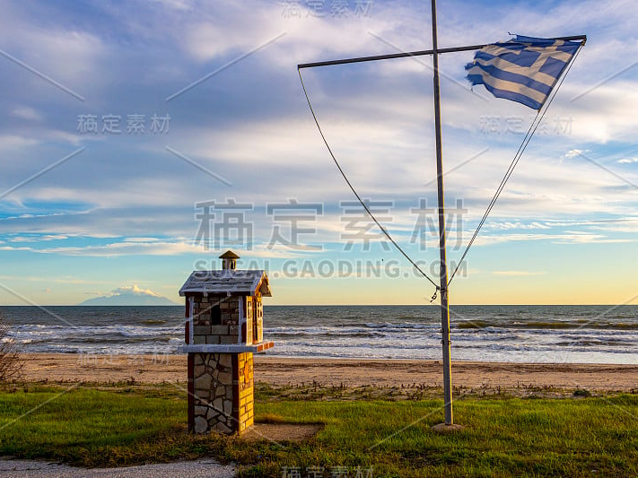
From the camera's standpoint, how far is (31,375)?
1022 inches

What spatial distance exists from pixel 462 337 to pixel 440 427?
38.6 metres

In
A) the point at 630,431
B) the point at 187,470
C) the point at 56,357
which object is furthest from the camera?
the point at 56,357

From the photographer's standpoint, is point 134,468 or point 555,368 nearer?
point 134,468

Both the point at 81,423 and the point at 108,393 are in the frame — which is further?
the point at 108,393

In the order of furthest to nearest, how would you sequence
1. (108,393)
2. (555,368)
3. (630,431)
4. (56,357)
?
1. (56,357)
2. (555,368)
3. (108,393)
4. (630,431)

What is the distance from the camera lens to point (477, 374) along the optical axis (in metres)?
25.4

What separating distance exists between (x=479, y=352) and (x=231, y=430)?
28.9 m

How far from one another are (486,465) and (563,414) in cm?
496

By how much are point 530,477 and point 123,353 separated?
3427 centimetres

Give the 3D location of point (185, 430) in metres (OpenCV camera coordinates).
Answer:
(-2.77, 3.97, 11.36)

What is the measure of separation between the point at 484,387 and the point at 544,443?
403 inches

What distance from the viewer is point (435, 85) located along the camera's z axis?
35.6 ft

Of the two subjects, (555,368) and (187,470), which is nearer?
(187,470)

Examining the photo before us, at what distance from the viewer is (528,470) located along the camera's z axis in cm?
853

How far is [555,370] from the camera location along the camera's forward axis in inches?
1062

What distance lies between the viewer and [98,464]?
9254 millimetres

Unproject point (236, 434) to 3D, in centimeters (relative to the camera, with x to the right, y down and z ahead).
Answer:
(-163, 386, 1078)

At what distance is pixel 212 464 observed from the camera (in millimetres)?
9145

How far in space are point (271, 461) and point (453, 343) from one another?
35.7 m

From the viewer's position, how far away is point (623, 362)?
30962 millimetres

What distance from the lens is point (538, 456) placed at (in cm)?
920

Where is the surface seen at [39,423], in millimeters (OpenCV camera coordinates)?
(-6304, 4181, 12420)
